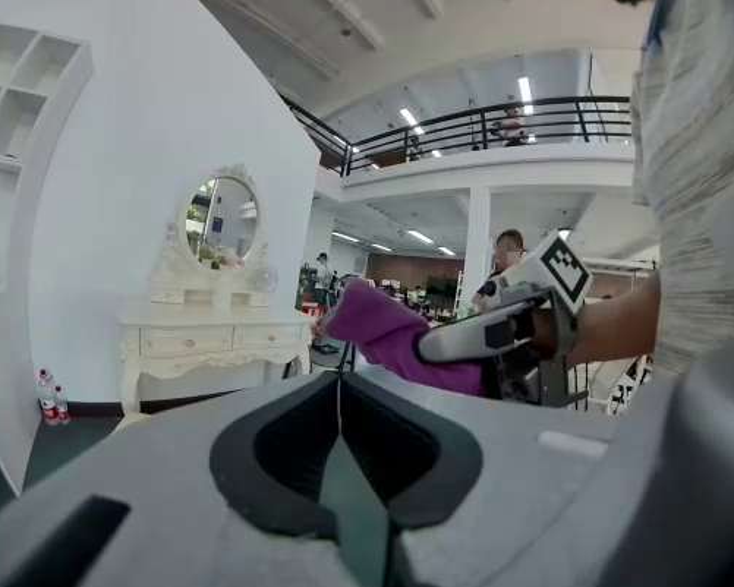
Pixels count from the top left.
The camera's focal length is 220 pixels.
Input: Please give distance of point [406, 243] from point [274, 73]. Report lengths in feet. Digits only.
Output: 17.0
Input: Please give distance of point [399, 120] from point [371, 199]. Report lengths in feet. Digits only.
Output: 7.8
Input: Please give distance of point [139, 309] from point [172, 315]. Report lengths in feet. Digits only.
Output: 0.5
